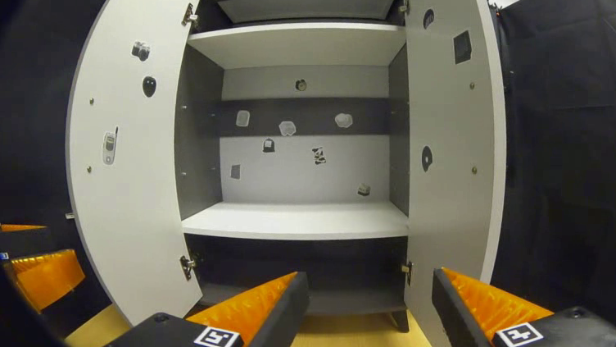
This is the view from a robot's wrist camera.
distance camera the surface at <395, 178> Roughly 635 millimetres from the viewpoint.
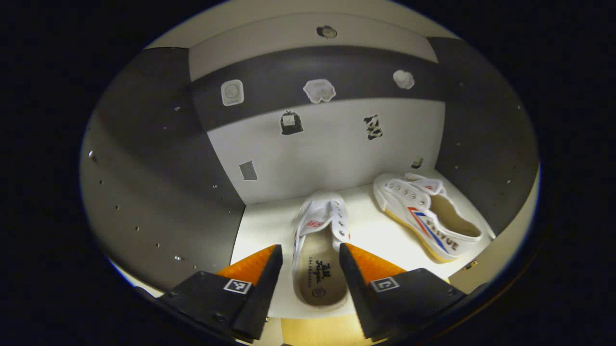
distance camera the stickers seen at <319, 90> Roughly 198 millimetres from the viewpoint.
